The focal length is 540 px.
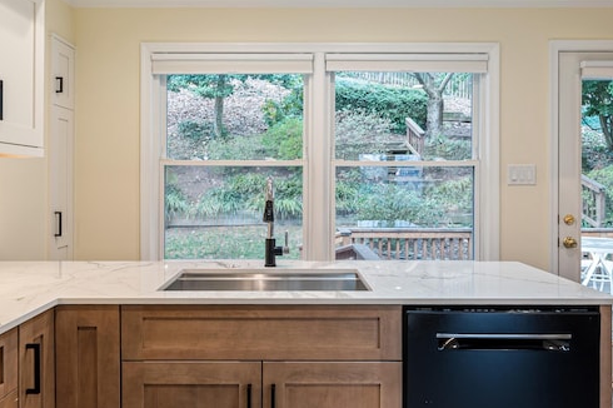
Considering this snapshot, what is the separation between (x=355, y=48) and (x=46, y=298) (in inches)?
87.8

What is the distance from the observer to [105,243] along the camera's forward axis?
336 centimetres

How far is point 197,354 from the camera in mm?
1752

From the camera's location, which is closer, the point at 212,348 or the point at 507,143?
the point at 212,348

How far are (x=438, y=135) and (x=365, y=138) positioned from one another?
46 centimetres

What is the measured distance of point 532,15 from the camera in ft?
10.6

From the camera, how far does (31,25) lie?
2.10 meters

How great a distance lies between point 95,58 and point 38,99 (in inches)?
50.6

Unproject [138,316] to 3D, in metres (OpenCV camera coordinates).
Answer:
(-0.53, 0.35, 1.76)

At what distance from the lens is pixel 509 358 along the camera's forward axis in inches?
66.9

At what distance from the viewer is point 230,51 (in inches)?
129

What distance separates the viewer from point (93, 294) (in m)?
1.79

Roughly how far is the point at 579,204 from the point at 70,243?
3.08 metres

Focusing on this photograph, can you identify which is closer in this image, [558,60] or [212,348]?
[212,348]

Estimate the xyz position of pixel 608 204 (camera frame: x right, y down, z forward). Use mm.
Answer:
(1873, 4, 3272)

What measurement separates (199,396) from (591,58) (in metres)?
2.95

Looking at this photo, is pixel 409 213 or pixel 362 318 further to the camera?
pixel 409 213

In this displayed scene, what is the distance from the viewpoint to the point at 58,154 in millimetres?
3140

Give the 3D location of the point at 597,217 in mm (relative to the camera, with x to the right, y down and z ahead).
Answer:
(1802, 81, 3275)

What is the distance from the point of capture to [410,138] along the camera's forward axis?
11.1 feet

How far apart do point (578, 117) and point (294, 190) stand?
180 centimetres
